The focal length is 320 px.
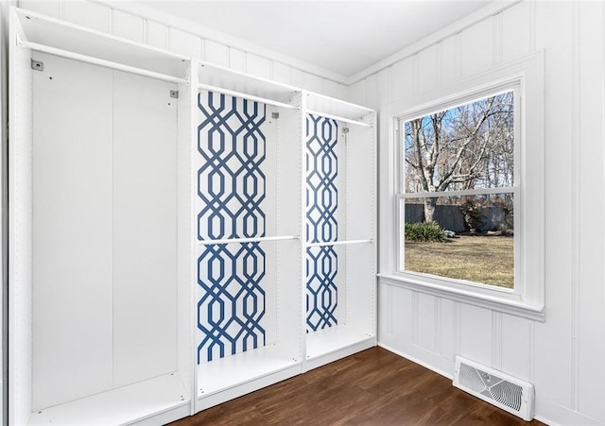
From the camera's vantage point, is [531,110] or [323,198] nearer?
[531,110]

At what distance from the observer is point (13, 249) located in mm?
1475

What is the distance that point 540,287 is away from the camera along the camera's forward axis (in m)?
1.87

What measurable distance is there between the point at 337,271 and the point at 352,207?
2.16 feet

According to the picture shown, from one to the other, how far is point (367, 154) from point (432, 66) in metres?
0.86

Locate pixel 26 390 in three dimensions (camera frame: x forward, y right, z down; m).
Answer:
(1.69, -1.46, 0.94)

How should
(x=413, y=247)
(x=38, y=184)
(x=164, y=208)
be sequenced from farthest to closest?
(x=413, y=247) > (x=164, y=208) > (x=38, y=184)

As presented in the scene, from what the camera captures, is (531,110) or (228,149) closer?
(531,110)

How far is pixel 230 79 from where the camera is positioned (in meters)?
2.17

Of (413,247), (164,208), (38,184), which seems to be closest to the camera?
(38,184)

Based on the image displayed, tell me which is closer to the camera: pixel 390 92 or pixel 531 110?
pixel 531 110

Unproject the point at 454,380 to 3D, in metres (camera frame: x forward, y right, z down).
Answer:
(2.23, 1.06, 1.17)

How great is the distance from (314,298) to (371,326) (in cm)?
58

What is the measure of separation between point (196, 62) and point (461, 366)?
8.77ft

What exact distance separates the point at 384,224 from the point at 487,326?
1095mm

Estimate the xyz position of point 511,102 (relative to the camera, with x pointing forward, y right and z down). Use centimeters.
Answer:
(208, 137, -72)

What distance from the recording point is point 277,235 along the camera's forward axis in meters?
2.66

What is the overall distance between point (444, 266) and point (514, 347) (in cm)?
68

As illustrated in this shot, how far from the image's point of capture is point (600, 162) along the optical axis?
5.40ft

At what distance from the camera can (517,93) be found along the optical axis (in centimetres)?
202

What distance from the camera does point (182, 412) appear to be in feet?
6.19

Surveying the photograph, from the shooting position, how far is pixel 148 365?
2.13 m

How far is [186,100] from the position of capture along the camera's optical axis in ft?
6.61
